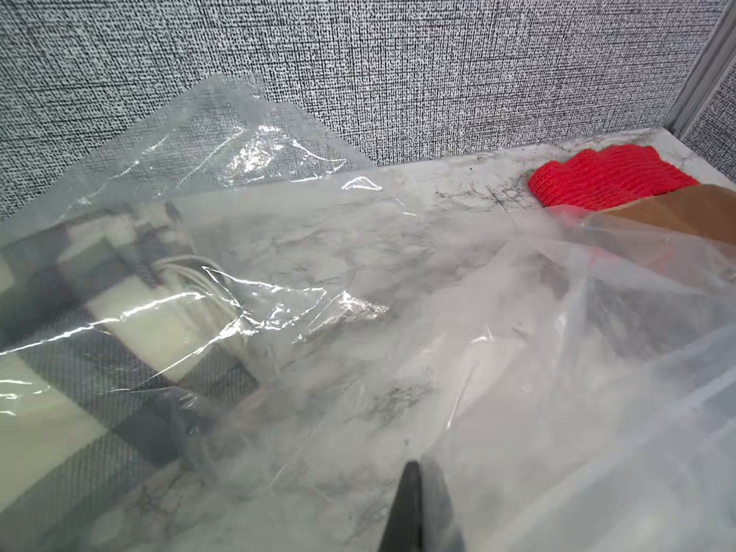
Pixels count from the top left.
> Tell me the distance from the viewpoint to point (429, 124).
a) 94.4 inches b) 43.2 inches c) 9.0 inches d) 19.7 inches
d
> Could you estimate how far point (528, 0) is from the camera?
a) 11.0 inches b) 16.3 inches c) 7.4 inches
b
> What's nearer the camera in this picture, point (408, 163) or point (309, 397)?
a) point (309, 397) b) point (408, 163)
a
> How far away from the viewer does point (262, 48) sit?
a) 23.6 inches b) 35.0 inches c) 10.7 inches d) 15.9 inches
d
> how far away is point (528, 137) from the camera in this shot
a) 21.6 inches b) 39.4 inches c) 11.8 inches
a
